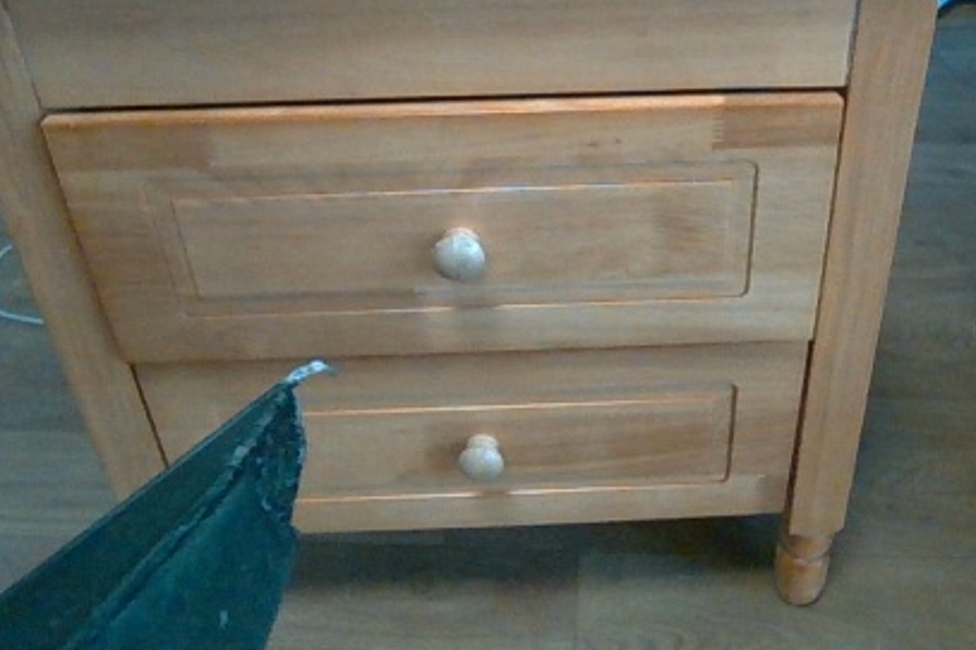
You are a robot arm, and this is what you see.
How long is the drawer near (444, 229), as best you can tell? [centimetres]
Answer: roughly 37 centimetres
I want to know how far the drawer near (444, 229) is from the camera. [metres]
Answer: roughly 0.47 metres
